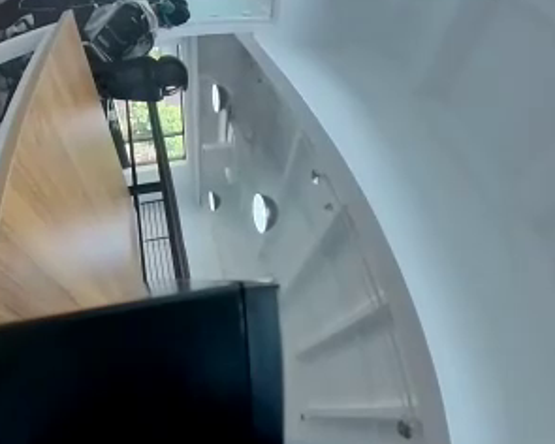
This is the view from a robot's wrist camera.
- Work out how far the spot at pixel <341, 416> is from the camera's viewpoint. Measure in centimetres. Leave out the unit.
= 453.1
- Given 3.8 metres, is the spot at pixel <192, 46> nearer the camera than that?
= No.
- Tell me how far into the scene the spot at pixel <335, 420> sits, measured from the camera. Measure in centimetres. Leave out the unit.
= 470.4
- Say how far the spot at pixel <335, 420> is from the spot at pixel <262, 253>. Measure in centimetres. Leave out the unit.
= 417.8
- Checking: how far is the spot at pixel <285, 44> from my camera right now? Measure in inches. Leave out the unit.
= 127.6
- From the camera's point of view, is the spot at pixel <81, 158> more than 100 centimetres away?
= No.
